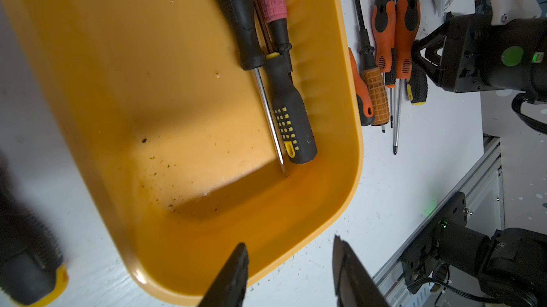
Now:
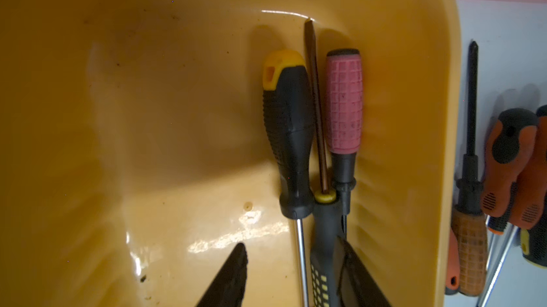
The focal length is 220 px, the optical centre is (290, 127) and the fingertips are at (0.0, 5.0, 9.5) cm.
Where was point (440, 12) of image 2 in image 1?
out of view
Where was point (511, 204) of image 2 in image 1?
[393, 61]
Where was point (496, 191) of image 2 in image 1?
[383, 54]
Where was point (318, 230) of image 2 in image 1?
[272, 79]
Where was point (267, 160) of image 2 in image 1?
[223, 35]
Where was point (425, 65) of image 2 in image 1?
out of view
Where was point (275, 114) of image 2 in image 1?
out of view
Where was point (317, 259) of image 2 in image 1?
[276, 98]
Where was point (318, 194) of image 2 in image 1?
[267, 54]
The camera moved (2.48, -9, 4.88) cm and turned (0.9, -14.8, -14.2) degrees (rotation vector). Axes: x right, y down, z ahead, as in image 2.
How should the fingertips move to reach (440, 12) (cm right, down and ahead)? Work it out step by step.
Same point in image 1: out of view, so can't triangulate
Depth: about 7.7 cm
Right of the camera: about 5.3 cm
Down from the camera: about -3.8 cm
From the fingertips = (right, down, depth) - fingertips = (5.3, -3.8, 7.7) - (0.0, 5.0, 9.5) = (5.3, -8.8, -1.8) cm
Between the fingers? no
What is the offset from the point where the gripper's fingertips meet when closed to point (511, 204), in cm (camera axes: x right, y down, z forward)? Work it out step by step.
Same point in image 1: (393, 61)
Lens distortion: small, but non-square pixels can throw off triangulation
Depth: about 18.4 cm
Right of the camera: about 18.6 cm
Down from the camera: about 6.1 cm
From the fingertips = (right, down, depth) - fingertips = (18.6, 6.1, 18.4) - (0.0, 5.0, 9.5) = (18.6, 1.1, 8.9) cm
Between the fingers? no
